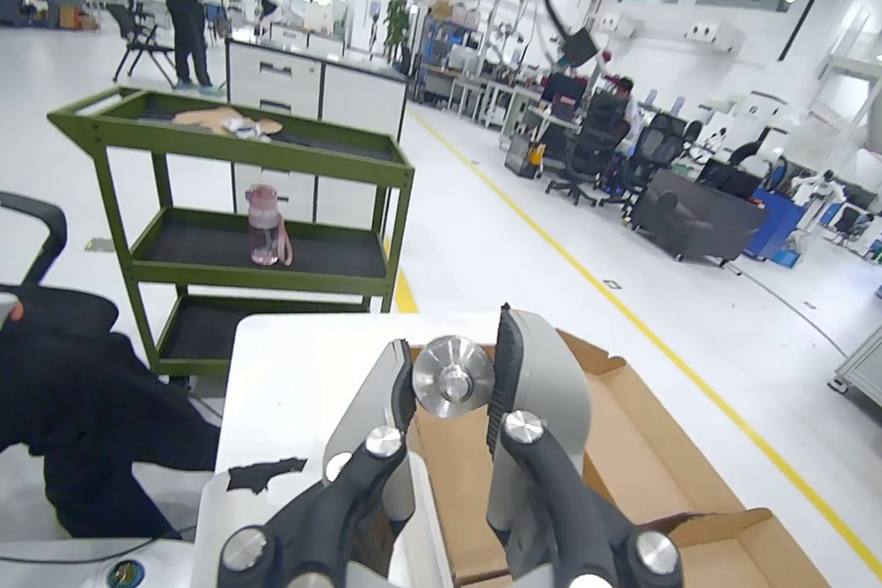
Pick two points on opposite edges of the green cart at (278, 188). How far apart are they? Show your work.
Physical span ≈ 73.0 cm
Endpoints: (115, 251), (396, 143)
Apparent span = √((396 - 115)² + (251 - 143)²) = 301 px
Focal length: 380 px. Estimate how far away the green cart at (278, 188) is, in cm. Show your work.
Depth = focal length · physical span / apparent span = 380 · 73.0 / 301 = 92.2 cm
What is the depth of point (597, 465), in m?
0.467
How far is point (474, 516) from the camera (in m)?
0.452
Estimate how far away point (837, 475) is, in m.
1.530
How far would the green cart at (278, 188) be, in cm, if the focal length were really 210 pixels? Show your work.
Depth = focal length · physical span / apparent span = 210 · 73.0 / 301 = 50.9 cm
